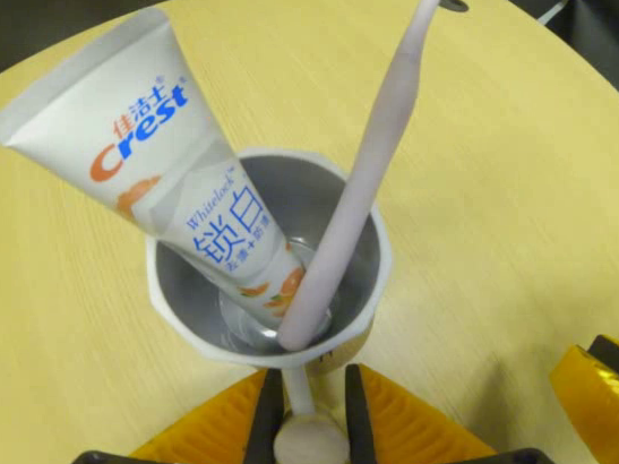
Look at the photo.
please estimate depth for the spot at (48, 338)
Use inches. 7.5 inches.
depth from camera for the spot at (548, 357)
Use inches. 7.8 inches.
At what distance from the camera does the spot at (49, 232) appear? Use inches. 8.8 inches.
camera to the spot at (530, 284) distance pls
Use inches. 8.6 inches.
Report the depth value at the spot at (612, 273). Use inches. 8.9 inches.
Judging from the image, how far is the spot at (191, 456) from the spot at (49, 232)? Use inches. 9.1 inches.
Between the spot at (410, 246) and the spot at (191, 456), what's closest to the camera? The spot at (191, 456).
